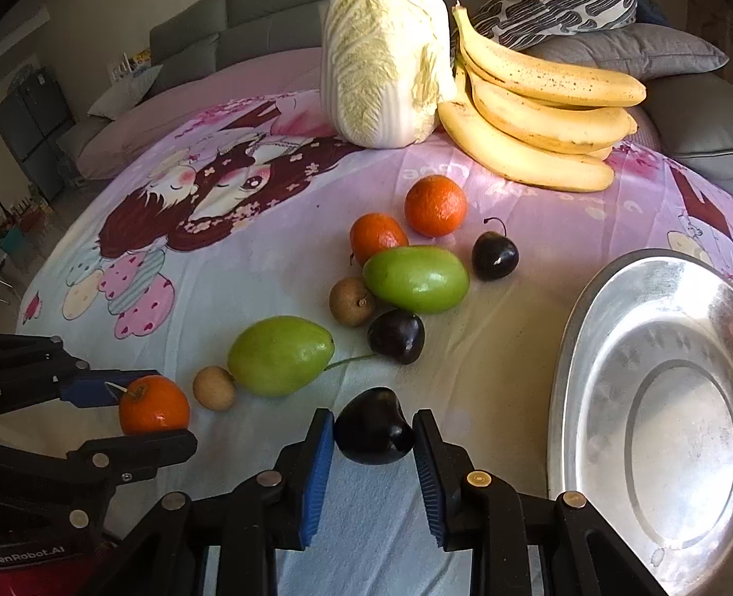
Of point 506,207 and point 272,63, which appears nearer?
point 506,207

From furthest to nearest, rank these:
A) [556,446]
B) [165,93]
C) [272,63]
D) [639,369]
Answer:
[165,93], [272,63], [639,369], [556,446]

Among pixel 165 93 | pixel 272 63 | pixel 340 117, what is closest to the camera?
pixel 340 117

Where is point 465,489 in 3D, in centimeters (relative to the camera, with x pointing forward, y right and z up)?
(7.2, 2.7, -5.0)

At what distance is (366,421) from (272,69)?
3.153 feet

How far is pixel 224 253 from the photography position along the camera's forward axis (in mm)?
229

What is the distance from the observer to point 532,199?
0.217m

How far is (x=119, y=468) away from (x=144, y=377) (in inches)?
1.96

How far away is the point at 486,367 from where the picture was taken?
5.82 inches

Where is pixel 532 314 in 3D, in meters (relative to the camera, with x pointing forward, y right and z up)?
(0.160, 0.091, -0.007)

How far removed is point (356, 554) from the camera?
103 millimetres

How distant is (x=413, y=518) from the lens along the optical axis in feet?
0.362

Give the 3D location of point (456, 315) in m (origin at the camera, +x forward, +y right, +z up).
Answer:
(0.169, 0.049, -0.009)

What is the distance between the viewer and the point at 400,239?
0.177 meters

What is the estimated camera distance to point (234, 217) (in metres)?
0.257

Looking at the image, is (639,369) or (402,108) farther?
(402,108)

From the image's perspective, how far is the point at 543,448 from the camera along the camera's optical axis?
0.118 meters

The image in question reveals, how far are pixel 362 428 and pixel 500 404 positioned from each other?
0.071 metres

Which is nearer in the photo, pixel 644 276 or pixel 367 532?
pixel 367 532

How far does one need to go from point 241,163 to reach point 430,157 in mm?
199

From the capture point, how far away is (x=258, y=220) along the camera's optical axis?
0.803ft

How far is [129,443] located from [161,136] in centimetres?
100.4

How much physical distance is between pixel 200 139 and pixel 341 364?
0.410 meters
